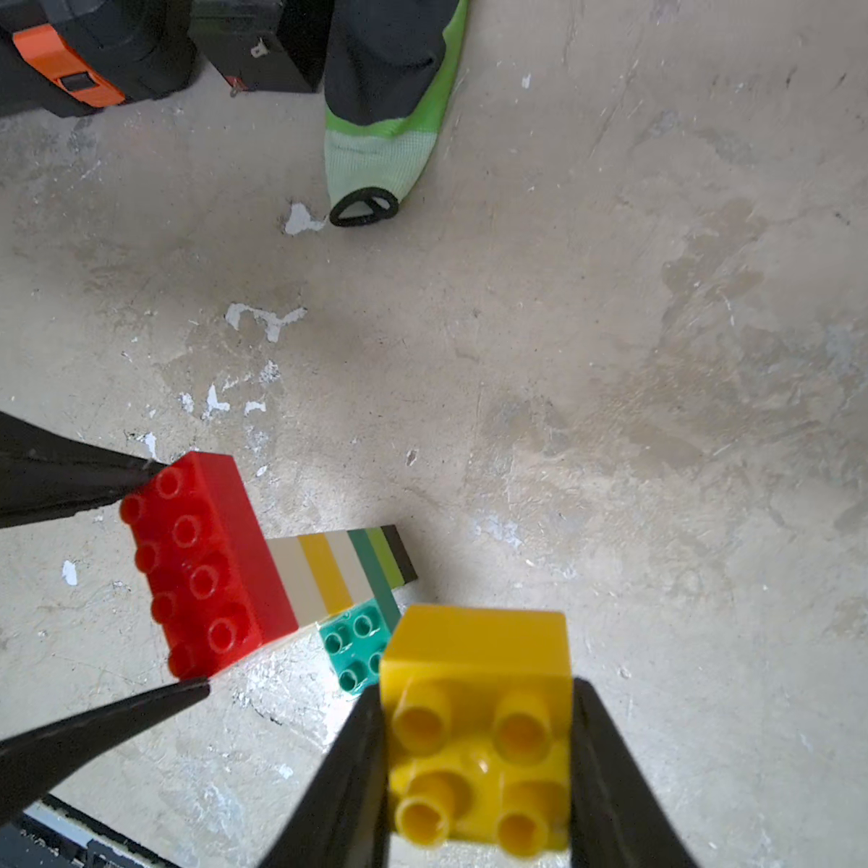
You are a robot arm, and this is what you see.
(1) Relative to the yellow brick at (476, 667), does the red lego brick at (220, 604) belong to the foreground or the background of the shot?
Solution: the background
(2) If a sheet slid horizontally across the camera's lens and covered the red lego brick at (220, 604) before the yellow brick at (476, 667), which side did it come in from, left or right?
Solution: left
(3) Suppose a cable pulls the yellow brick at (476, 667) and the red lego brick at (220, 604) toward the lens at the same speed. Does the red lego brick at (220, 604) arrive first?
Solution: no
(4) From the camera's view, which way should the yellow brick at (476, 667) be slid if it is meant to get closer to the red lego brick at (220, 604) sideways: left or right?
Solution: left
